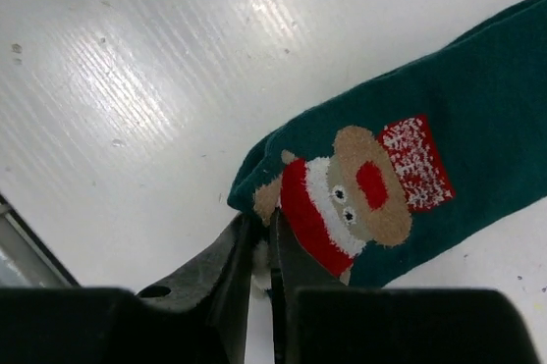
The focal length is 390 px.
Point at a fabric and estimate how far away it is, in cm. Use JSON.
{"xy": [386, 174], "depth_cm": 16.2}
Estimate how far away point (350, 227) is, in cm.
16.2
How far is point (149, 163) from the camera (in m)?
0.17
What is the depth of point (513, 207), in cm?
17.2
